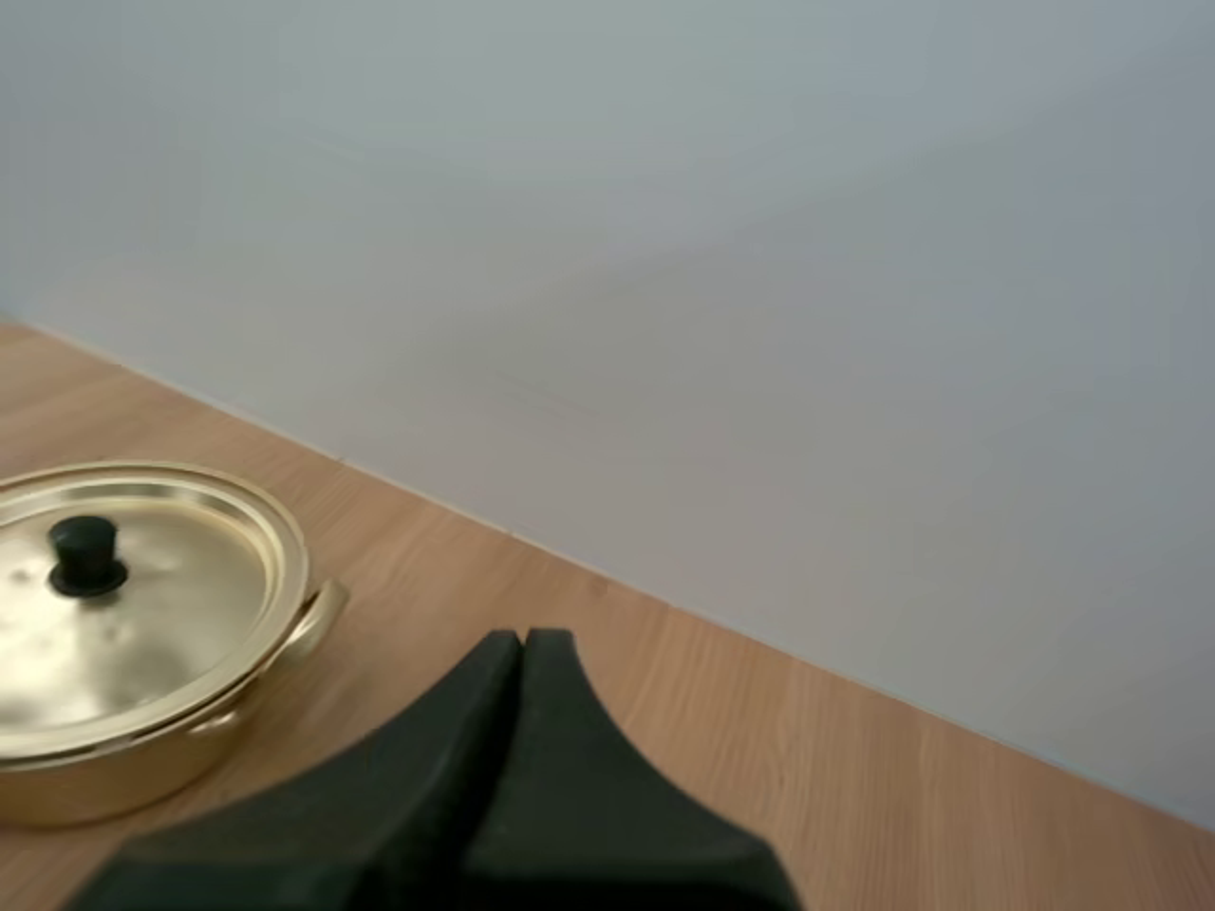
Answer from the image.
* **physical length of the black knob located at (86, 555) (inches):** 1.3
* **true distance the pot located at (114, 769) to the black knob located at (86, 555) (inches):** 3.3
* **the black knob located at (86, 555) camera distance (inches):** 11.3
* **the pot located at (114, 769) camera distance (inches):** 10.5
